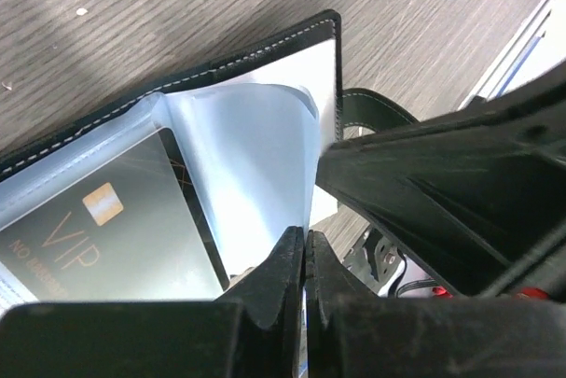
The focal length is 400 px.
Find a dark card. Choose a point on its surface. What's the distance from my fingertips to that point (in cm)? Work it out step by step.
Where the fingertips would meet: pixel (301, 233), depth ≈ 14.9 cm
Dark card: pixel (106, 245), depth ≈ 12.4 cm
Forward = object depth − fingertip depth = 12.4 − 14.9 = -2.5 cm
Right of the fingertips ≈ -6.0 cm
Down from the fingertips ≈ 0.1 cm
Straight-line distance = √(forward² + right² + down²) = √((-2.5)² + (-6.0)² + 0.1²) = 6.5 cm
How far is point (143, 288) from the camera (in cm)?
14.2
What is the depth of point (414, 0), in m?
0.227
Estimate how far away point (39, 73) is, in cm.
9.8
